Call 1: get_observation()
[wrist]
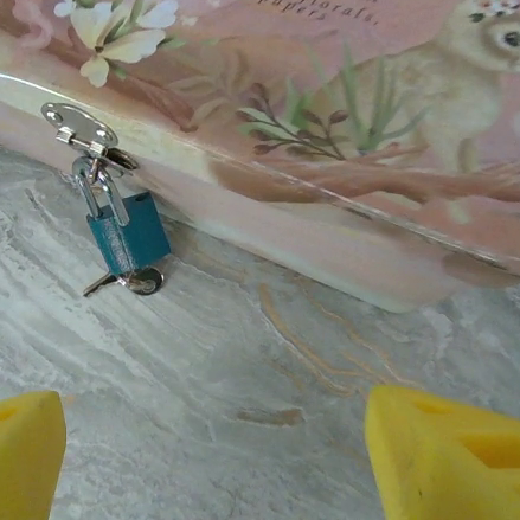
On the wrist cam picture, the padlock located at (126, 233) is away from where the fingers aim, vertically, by 0.3 cm up.
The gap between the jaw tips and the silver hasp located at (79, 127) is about 8.2 cm.
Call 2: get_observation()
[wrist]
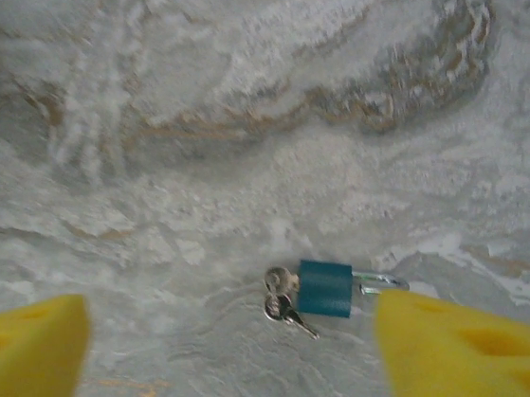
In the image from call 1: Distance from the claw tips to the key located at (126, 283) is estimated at 10.0 cm.
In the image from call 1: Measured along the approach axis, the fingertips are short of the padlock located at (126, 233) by 7.9 cm.
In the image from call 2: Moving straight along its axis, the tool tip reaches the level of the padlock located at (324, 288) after 6.2 cm.
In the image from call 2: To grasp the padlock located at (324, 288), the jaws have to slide right.
